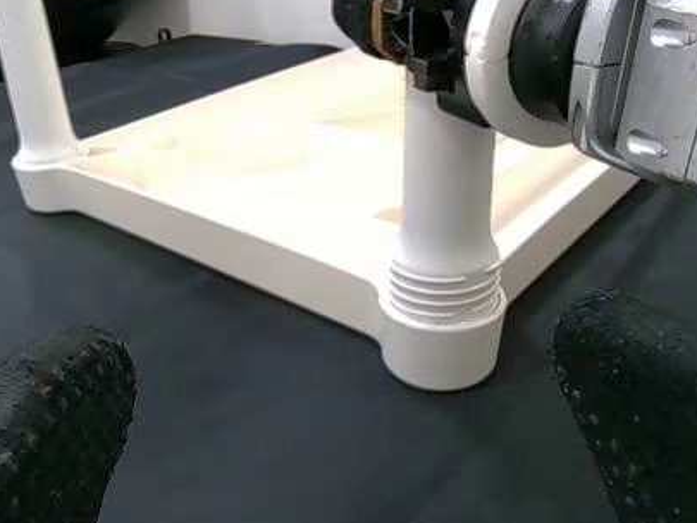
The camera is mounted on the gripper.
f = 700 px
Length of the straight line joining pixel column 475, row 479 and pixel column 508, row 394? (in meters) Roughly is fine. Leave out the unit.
0.05

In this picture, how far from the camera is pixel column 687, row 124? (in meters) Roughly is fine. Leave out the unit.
0.16

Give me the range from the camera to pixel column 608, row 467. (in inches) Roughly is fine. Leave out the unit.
4

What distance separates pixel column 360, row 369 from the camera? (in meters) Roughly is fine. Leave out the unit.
0.31

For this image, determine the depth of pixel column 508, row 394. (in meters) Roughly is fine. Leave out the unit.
0.29

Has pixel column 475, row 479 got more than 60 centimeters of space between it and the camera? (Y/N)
N

